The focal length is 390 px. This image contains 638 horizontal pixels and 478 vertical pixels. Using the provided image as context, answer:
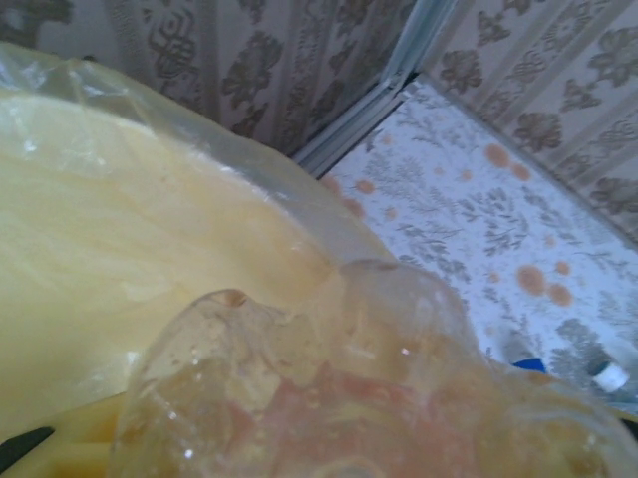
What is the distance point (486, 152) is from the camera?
1.786 feet

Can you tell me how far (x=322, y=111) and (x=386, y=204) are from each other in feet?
0.496

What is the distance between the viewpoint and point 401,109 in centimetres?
54.0

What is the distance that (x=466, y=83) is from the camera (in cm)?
57.3

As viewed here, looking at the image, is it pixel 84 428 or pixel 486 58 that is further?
pixel 486 58

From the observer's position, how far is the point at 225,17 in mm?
245

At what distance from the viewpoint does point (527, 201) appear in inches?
20.70

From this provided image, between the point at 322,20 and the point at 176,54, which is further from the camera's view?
the point at 322,20

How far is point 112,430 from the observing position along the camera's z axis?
0.062 meters

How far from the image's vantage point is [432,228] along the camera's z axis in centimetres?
47.7

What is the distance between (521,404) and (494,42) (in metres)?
0.560

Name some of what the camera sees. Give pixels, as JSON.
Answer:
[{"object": "clear plastic bottle", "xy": [349, 399]}]

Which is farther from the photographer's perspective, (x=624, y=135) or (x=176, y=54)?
(x=624, y=135)

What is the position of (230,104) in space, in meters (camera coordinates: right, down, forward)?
(-0.076, -0.112, 0.320)

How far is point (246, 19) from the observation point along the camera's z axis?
26.1 cm

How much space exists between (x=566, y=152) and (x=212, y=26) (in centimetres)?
51.4

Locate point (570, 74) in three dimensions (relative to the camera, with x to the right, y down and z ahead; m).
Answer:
(0.308, -0.205, 0.476)

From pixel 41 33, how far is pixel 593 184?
0.638 meters
